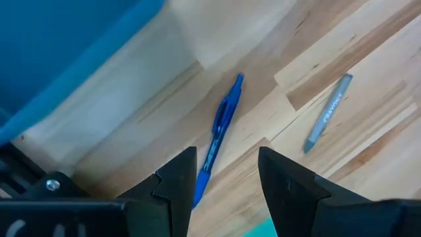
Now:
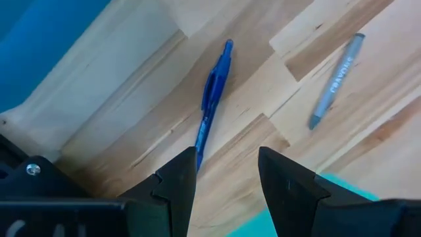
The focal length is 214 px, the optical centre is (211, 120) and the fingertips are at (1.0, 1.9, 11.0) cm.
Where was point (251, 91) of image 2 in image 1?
[256, 118]
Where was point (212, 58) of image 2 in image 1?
[224, 88]
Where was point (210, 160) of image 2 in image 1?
[216, 177]
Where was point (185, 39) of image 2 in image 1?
[201, 70]
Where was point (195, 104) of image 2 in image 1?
[206, 127]
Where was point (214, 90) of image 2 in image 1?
[224, 116]
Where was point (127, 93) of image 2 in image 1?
[144, 116]
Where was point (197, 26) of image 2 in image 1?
[213, 59]
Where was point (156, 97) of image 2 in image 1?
[171, 120]
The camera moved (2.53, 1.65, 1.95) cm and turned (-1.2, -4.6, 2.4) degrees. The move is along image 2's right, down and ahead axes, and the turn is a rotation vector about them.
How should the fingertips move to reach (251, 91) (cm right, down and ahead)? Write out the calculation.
Same point in image 1: (256, 118)
Lens distortion: small
Without the rotation = (256, 118) rotated by (1.2, 4.6, -2.4) degrees = (274, 111)
Shift in x = 274 − 251 = 23 px
Pixels from centre = 274 − 211 = 63 px
Depth = (focal length × move right − pixels from centre × move ahead) / shift = (214 × 2.53 − 63 × 1.95) / 23 = (541.42 − 122.85) / 23 = 418.57 / 23 = 18.2 cm
Right of the camera = (x − centre x) × depth / focal length = (251 − 211) × 18.2 / 214 = 3.4 cm
Down from the camera = (y − centre y) × depth / focal length = (91 − 120) × 18.2 / 214 = -2.5 cm
Offset = (right, down, depth) − fingertips = (3.4, -2.5, 18.2) − (1.0, 1.9, 11.0) = (2.4, -4.4, 7.2) cm
Is that point where the fingertips would close? no
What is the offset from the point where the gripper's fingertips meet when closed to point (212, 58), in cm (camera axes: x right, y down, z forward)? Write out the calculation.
Same point in image 1: (224, 88)
Lens distortion: small
Without the rotation = (224, 88) rotated by (1.2, 4.6, -2.4) degrees = (240, 82)
Shift in x = 240 − 212 = 28 px
Pixels from centre = 240 − 211 = 29 px
Depth = (focal length × move right − pixels from centre × move ahead) / shift = (214 × 2.53 − 29 × 1.95) / 28 = (541.42 − 56.55) / 28 = 484.87 / 28 = 17.3 cm
Right of the camera = (x − centre x) × depth / focal length = (212 − 211) × 17.3 / 214 = 0.1 cm
Down from the camera = (y − centre y) × depth / focal length = (58 − 120) × 17.3 / 214 = -5.0 cm
Offset = (right, down, depth) − fingertips = (0.1, -5.0, 17.3) − (1.0, 1.9, 11.0) = (-0.9, -6.9, 6.3) cm
Is that point where the fingertips would close? no
